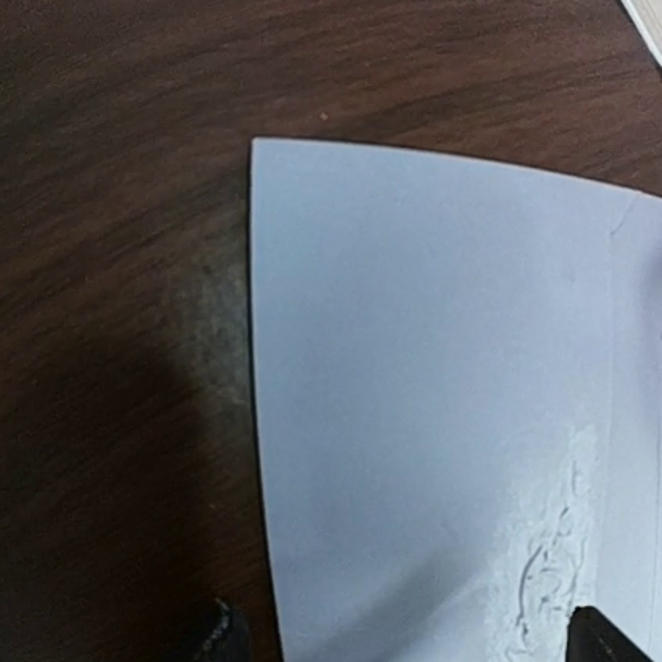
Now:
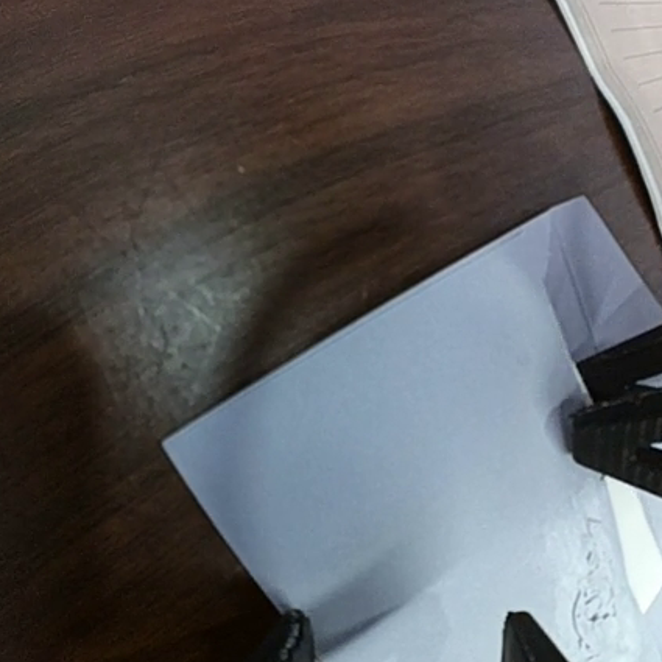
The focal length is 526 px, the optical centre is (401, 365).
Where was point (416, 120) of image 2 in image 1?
[480, 83]
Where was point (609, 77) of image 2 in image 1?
out of view
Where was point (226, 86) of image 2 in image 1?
[310, 52]
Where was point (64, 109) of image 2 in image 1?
[174, 67]
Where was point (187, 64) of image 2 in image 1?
[277, 35]
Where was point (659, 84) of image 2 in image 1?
out of view
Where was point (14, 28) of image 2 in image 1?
[131, 7]
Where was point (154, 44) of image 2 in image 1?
[249, 19]
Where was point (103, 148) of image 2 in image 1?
[207, 97]
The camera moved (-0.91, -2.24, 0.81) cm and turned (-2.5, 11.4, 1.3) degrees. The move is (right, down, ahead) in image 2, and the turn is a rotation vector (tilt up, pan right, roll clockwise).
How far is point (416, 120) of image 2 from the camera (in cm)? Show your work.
Match in image 1: (480, 83)
Lens distortion: too large to triangulate
Depth ≈ 11.3 cm
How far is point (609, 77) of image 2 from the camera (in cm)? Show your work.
Match in image 1: out of view, so can't triangulate
Depth ≈ 15.8 cm
